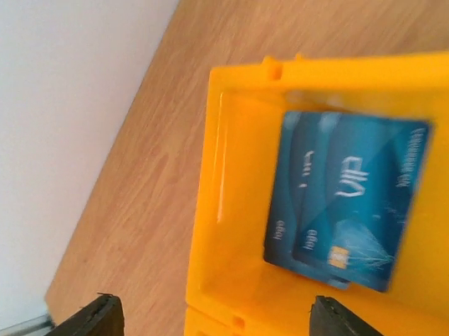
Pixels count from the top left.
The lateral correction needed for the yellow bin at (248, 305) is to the right.
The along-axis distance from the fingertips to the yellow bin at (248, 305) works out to 0.048 meters.
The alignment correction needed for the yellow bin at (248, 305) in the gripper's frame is 0.015 meters right and 0.043 meters down.
